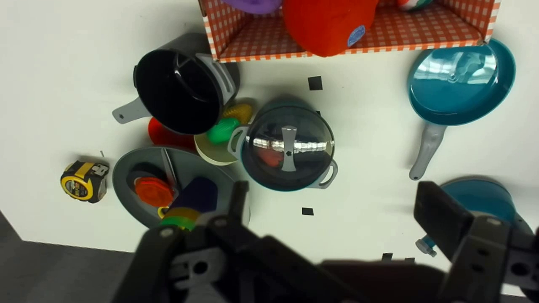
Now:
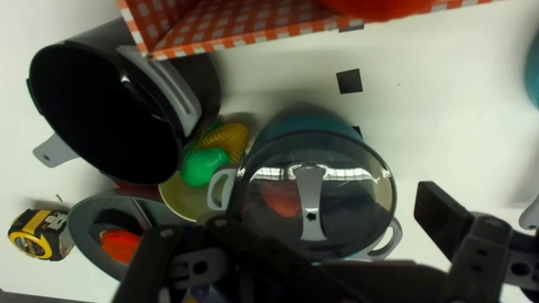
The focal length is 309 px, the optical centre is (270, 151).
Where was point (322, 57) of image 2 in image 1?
[300, 68]
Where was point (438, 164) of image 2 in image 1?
[365, 138]
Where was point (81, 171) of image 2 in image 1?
[126, 133]
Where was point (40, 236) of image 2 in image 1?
[88, 180]
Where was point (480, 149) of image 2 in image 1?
[388, 129]
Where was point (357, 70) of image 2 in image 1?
[319, 76]
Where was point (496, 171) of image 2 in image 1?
[398, 144]
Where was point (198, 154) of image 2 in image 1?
[221, 120]
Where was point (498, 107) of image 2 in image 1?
[396, 104]
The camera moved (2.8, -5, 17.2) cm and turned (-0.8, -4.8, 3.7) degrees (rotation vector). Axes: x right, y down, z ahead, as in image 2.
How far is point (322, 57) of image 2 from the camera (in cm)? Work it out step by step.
In image 1: (300, 68)
Lens distortion: small
With the camera's turn undone = (300, 68) rotated by (0.8, 4.8, -3.7) degrees = (321, 60)
Parallax in y = 60 - 57 = 3 px, too small to triangulate
Depth ≈ 24.6 cm
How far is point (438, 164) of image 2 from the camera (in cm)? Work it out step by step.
In image 1: (365, 138)
Lens distortion: small
With the camera's turn undone = (365, 138) rotated by (0.8, 4.8, -3.7) degrees = (393, 126)
Parallax in x = 393 - 438 = -45 px
Pixels from centre = 393 - 270 = 123 px
Depth = (focal length × move right - pixels from centre × move ahead) / parallax = (309 × 2.8 - 123 × 17.2) / (-45) = (865.2 - 2115.6) / (-45) = -1250.4 / (-45) = 27.8 cm
